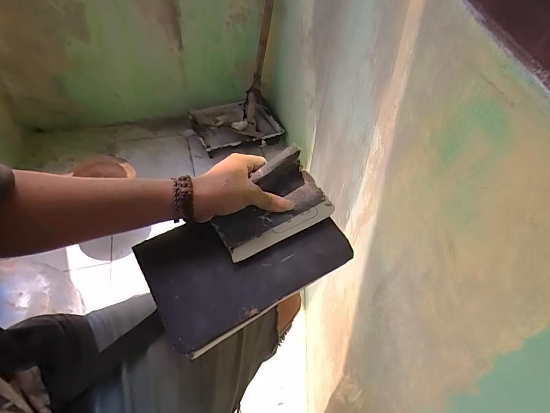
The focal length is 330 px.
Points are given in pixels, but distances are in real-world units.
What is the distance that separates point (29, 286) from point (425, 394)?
63.9 cm

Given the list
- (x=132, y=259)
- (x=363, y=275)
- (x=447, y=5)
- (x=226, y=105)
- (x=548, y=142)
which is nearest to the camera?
(x=548, y=142)

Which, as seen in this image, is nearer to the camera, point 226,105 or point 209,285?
point 209,285

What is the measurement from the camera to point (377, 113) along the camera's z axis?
1.742 feet

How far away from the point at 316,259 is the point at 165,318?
17.5 centimetres

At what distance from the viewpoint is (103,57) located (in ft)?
4.304

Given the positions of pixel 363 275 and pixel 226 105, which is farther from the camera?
pixel 226 105

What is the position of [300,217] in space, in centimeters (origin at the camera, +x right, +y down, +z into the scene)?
(3.2, 1.4, 40.8)

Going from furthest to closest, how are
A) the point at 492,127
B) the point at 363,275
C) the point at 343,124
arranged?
the point at 343,124
the point at 363,275
the point at 492,127

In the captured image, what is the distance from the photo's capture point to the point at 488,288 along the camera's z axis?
0.777 ft

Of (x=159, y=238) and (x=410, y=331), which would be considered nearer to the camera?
(x=410, y=331)

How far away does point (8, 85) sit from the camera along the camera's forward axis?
1.228m

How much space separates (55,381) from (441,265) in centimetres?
35.8

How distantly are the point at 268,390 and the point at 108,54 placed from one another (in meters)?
1.349

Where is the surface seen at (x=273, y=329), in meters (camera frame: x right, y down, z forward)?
(-0.002, 0.172, 0.457)

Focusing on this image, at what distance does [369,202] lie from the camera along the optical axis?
52.1cm

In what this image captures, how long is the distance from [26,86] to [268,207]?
4.377 ft

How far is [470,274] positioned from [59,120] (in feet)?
5.384

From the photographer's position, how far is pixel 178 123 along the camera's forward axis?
4.811 feet

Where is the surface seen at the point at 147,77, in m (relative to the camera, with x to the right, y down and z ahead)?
(-0.551, -0.556, 1.406)

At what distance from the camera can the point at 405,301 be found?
1.161ft

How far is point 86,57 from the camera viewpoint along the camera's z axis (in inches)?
50.87

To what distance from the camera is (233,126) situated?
4.684 ft
